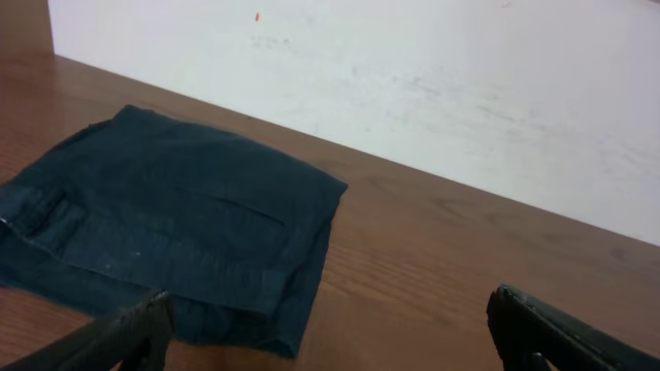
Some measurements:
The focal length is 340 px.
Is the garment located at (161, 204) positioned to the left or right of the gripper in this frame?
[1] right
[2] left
[2] left
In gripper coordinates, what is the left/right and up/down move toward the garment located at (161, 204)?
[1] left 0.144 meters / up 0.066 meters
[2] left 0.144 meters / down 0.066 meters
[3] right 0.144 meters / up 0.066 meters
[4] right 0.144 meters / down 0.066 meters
[2] left 0.144 meters / down 0.066 meters
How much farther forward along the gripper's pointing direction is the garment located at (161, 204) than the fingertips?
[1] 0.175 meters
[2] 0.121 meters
[1] 0.175 meters
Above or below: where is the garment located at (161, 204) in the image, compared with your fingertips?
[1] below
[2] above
[2] above
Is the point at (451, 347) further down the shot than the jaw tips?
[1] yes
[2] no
[1] yes
